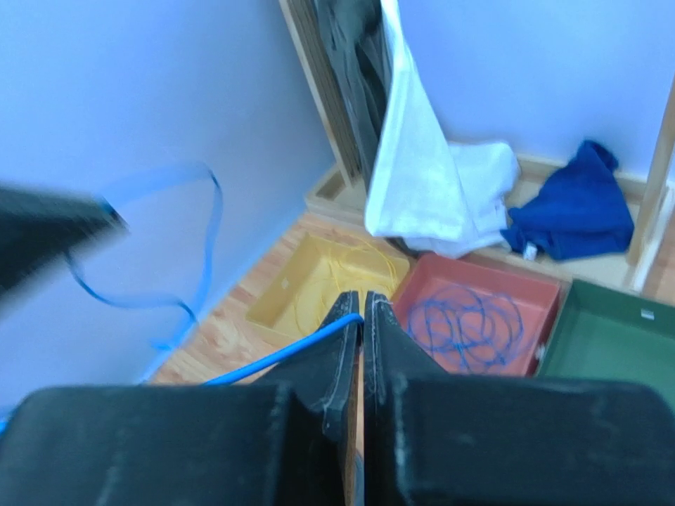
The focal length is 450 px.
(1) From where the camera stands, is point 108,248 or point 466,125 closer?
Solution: Looks like point 108,248.
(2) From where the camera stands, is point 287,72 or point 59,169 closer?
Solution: Looks like point 59,169.
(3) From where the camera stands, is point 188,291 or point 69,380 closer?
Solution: Looks like point 69,380.
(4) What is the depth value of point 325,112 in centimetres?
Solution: Roughly 79.6 centimetres.
